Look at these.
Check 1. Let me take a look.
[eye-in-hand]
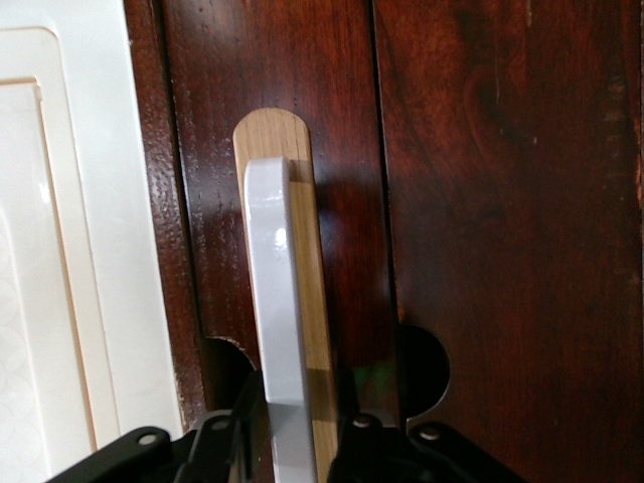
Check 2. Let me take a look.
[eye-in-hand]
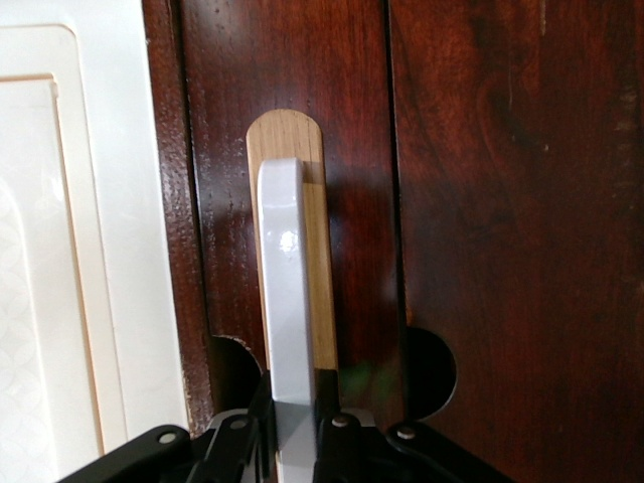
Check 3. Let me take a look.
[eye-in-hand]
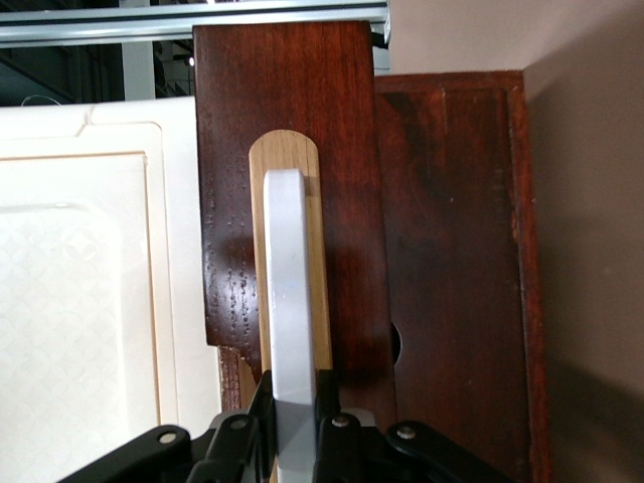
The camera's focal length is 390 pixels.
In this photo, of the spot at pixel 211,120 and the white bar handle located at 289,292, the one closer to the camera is the white bar handle located at 289,292.
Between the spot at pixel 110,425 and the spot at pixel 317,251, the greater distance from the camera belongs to the spot at pixel 110,425.
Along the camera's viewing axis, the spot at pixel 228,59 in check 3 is 17 cm out.
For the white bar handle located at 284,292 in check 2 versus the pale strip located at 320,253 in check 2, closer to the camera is the white bar handle.
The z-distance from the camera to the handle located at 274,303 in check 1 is 12 cm.
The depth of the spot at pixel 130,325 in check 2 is 17 cm.
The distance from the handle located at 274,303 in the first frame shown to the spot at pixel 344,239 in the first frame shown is 4 cm.
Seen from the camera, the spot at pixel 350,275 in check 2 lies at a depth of 16 cm.
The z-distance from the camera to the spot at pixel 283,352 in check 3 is 13 cm.
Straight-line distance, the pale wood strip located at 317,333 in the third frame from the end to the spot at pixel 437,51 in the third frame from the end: 11 cm.
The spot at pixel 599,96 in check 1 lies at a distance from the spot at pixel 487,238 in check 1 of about 6 cm.
